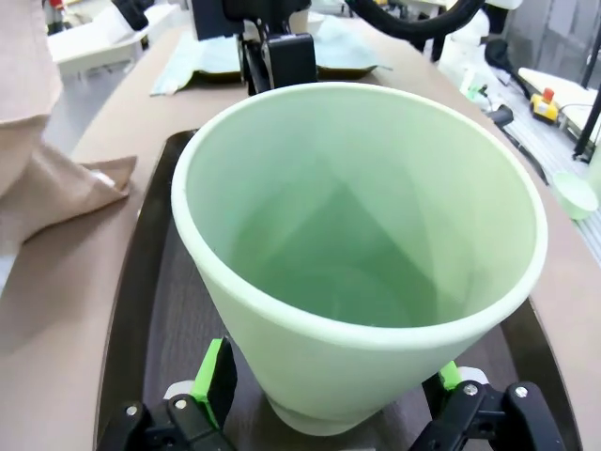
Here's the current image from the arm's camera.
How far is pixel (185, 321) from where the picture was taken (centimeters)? About 21.6 cm
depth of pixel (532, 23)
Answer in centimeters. About 235.4 cm
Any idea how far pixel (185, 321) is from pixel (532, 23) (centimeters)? About 384.2 cm
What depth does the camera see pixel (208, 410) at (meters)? About 0.096 m
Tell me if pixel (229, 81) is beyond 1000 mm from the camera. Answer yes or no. No
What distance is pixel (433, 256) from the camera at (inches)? About 4.5 in
